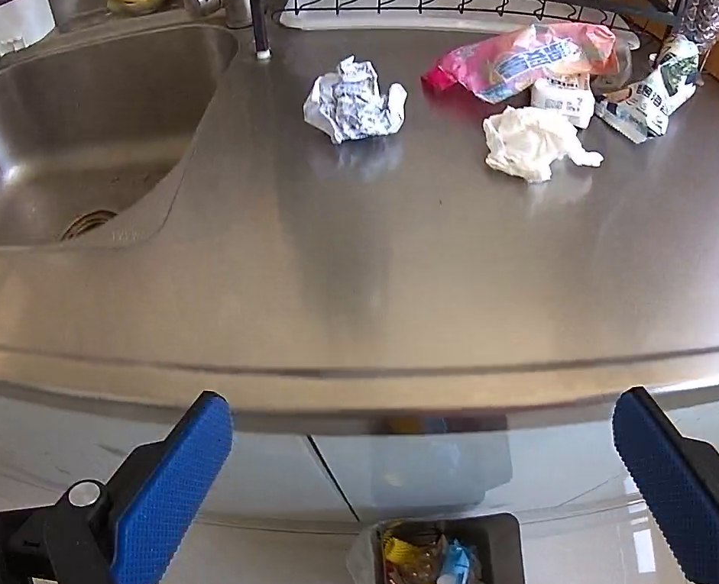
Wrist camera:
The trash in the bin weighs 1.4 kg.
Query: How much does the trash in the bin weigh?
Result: The trash in the bin weighs 1.4 kg.
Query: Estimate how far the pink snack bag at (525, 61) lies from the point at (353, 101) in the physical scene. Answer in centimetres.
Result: approximately 14.2 cm
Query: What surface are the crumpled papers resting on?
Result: A shiny metal kitchen counter
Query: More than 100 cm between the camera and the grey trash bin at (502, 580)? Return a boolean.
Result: false
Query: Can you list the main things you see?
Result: I see a sink, a metal counter with crumpled paper and wrappers on it, part of a black wire rack, and a bin with trash inside.
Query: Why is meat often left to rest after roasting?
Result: So it keeps its juices
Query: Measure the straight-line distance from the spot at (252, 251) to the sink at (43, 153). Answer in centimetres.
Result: approximately 64.5 cm
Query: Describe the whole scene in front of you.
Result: A metal kitchen counter with a sink on the left has crumpled paper and colorful wrappers lying near the back. Below the counter's edge is an open bin that already holds some trash. Two blue gripper fingers reach in from the lower left and right.
